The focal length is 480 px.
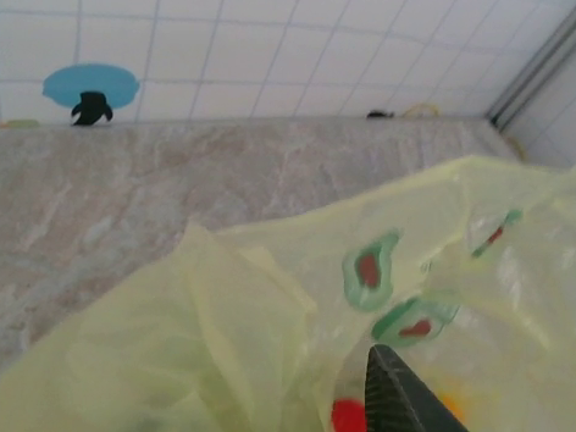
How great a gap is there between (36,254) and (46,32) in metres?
0.192

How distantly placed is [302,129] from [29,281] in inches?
13.59

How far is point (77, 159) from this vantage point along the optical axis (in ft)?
1.475

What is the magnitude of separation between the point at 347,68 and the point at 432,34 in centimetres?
11.8

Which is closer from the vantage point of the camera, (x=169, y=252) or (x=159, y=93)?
(x=169, y=252)

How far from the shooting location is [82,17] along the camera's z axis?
16.09 inches

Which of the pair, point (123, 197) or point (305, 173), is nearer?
point (123, 197)

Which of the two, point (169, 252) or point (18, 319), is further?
point (169, 252)

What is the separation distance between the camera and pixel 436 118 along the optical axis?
27.84 inches

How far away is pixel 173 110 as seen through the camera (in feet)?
1.755

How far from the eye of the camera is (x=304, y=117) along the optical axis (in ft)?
2.063

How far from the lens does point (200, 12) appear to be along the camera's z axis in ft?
1.471

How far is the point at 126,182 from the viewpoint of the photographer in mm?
452

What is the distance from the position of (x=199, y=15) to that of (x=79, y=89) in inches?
5.48

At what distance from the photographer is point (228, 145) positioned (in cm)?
52.8

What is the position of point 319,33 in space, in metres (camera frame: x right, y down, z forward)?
(0.035, -0.202, 0.524)

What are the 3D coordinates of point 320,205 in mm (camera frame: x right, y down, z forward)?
(35, -11, 519)

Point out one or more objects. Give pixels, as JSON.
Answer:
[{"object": "bag", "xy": [530, 278]}]
